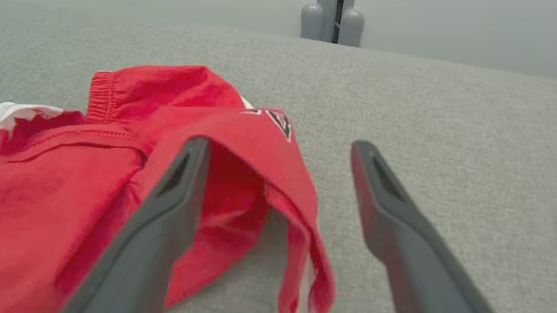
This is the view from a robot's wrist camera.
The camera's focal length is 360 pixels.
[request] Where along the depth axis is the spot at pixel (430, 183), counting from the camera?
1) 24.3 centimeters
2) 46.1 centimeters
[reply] 1) 24.3 centimeters
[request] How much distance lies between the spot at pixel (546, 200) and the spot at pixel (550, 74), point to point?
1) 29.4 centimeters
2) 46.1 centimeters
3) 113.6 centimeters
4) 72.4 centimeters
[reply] 2) 46.1 centimeters
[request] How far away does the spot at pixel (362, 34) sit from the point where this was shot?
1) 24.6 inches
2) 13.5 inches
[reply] 1) 24.6 inches
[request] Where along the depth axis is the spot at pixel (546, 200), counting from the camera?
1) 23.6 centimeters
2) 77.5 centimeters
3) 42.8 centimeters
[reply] 1) 23.6 centimeters
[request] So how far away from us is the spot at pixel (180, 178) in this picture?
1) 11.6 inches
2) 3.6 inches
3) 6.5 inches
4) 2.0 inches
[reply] 2) 3.6 inches
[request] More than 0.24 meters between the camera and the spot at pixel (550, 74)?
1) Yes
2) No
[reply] 1) Yes
